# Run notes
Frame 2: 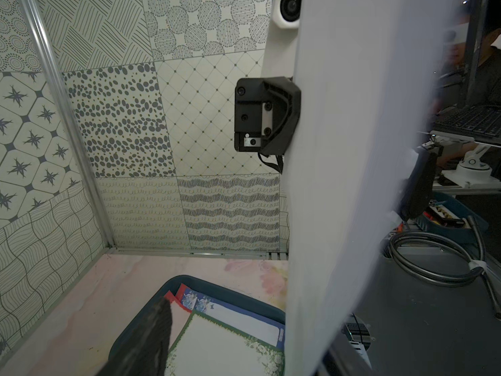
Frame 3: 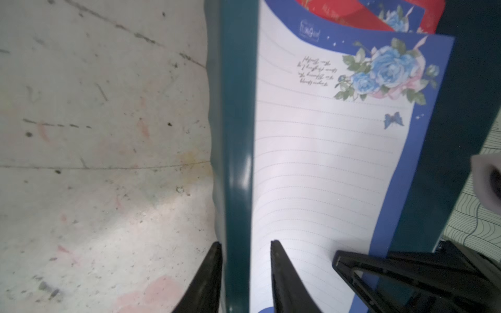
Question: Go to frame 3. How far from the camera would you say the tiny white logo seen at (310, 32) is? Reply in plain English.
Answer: Close to 10.2 cm.

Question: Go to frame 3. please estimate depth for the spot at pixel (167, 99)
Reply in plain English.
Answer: The depth is 9.4 cm.

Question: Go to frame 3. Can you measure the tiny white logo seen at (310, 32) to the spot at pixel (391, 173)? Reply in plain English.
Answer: That's roughly 11.7 cm.

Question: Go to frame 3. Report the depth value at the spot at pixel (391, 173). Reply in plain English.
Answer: I'd estimate 13.8 cm.

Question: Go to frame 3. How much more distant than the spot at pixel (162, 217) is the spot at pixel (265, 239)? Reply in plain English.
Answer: by 2.9 cm

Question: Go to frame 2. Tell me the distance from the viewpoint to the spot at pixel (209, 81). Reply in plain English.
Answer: Looks like 63.5 cm.

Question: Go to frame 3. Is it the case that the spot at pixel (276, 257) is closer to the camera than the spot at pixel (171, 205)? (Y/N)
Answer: Y

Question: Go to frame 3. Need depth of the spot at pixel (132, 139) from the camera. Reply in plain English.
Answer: Roughly 9.2 cm from the viewpoint.

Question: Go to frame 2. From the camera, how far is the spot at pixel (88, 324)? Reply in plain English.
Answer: Looks like 58.8 cm.

